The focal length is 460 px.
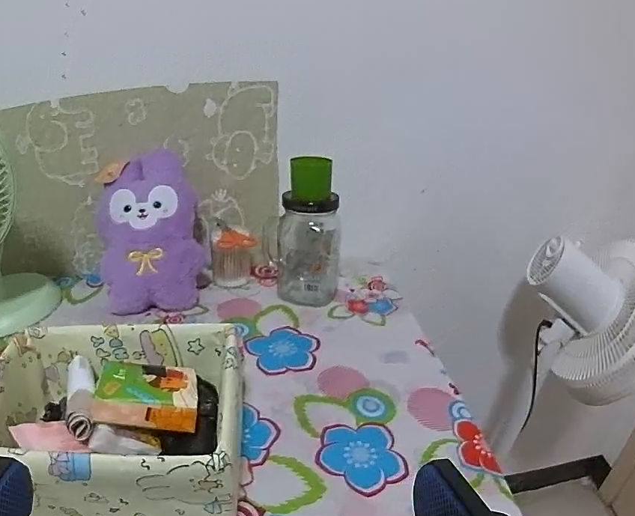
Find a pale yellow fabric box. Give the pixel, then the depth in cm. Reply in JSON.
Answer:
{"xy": [106, 496], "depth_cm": 23.5}

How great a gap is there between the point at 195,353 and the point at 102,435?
4.53 inches

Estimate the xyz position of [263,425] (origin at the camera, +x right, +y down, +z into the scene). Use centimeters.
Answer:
(-4.6, 15.1, 39.6)

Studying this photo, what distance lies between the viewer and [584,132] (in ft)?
2.411

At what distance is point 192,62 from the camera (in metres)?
0.592

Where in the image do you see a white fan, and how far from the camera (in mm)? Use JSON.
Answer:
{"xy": [600, 317], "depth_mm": 638}

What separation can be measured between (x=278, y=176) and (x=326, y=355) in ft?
0.967

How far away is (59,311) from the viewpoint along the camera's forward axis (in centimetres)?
56.2

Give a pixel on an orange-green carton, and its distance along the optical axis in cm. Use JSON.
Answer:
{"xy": [147, 395], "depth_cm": 28.0}

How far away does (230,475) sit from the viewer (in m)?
0.243

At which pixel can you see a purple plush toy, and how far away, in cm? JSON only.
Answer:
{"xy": [149, 240], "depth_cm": 55.5}

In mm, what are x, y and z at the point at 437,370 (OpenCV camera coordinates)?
(137, 120, 494)

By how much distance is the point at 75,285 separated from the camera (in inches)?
25.01

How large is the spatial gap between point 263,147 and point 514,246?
0.479 metres

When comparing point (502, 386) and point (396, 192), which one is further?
point (502, 386)

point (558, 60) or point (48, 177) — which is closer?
point (48, 177)

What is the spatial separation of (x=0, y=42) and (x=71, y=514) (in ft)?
2.108

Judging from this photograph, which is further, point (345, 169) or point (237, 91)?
point (345, 169)

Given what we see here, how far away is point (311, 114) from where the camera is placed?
0.653 meters

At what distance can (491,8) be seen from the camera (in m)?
0.628

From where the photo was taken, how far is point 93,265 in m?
0.672
